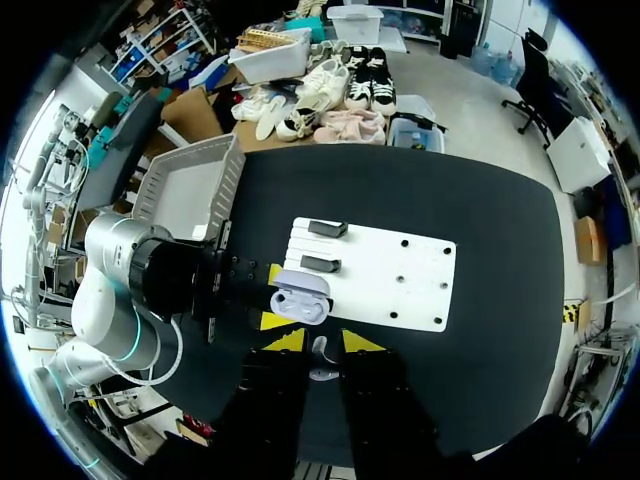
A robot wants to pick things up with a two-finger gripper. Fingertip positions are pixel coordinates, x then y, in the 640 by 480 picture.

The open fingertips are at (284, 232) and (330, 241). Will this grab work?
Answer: No

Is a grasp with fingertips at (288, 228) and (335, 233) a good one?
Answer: No

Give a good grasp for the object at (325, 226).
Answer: [[327, 242], [331, 220]]

